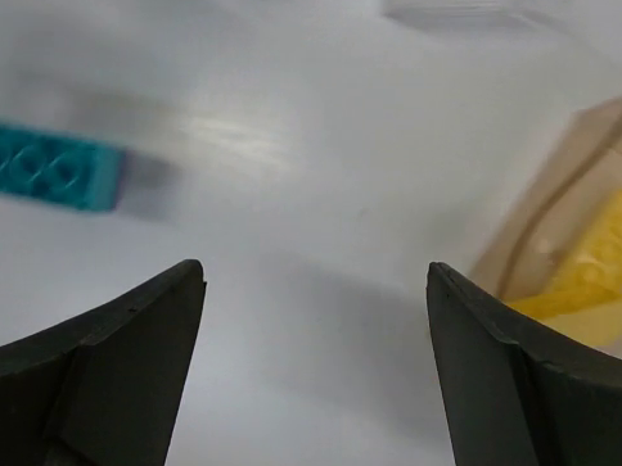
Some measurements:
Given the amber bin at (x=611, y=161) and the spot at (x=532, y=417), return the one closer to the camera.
The spot at (x=532, y=417)
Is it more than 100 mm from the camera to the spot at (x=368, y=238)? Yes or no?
Yes
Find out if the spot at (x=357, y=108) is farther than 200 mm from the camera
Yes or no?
Yes
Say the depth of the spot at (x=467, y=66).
267 mm
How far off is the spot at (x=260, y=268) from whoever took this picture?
281 mm
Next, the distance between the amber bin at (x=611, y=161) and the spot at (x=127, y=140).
265 mm
